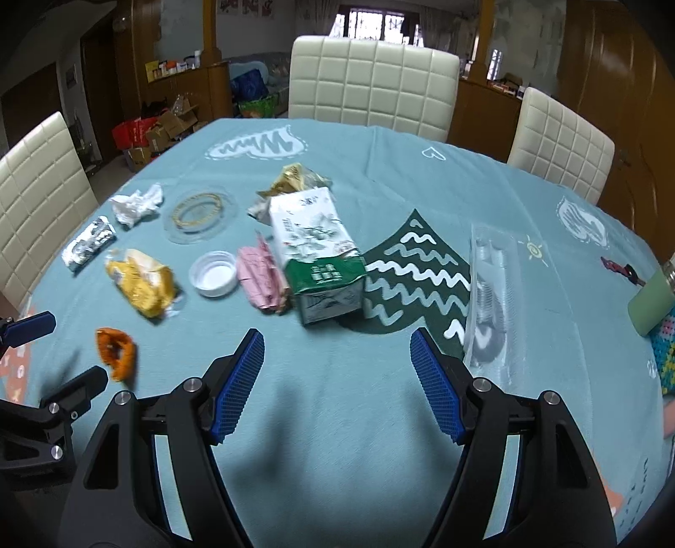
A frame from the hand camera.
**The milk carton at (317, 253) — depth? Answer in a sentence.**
The camera's distance to the milk carton at (317, 253) comes out to 0.174m.

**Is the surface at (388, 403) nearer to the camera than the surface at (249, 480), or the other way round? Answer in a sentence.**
Between the surface at (249, 480) and the surface at (388, 403), the one closer to the camera is the surface at (249, 480).

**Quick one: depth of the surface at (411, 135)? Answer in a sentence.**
As far as I can tell, the surface at (411, 135) is 0.445m from the camera.

